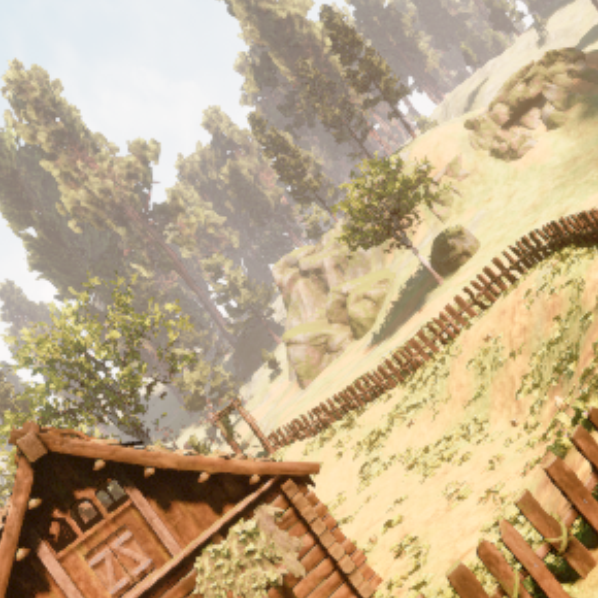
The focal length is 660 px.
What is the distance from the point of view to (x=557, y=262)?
2040 centimetres

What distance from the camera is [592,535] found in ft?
28.7

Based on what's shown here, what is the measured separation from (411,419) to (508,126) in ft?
128

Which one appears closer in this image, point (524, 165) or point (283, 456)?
point (283, 456)

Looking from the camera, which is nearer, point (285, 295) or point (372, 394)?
point (372, 394)

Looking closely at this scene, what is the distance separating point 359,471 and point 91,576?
46.0 feet

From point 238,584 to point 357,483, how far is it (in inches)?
474

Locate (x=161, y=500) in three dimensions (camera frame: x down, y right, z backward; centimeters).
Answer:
(463, -305, -1599)

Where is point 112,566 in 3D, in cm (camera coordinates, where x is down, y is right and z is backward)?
(588, -400, -1548)

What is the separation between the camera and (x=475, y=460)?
63.3ft

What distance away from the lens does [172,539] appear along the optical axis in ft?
51.5

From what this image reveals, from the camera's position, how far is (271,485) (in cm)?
1611

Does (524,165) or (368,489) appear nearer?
(368,489)

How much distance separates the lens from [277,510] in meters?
16.0

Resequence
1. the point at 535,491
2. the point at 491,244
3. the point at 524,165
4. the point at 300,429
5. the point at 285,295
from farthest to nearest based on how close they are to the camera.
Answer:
the point at 285,295 > the point at 524,165 > the point at 491,244 > the point at 300,429 > the point at 535,491

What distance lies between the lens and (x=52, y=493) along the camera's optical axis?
1554 cm

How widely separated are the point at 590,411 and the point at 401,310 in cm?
4238

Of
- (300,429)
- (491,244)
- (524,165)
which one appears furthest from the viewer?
(524,165)

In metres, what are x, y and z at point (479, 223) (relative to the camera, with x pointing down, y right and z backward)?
(-6.05, 14.64, -51.29)

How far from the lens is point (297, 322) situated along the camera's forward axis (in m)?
72.9

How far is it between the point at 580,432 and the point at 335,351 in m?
52.5

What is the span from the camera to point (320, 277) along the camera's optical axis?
2908 inches

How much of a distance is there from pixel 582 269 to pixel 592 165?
27213mm
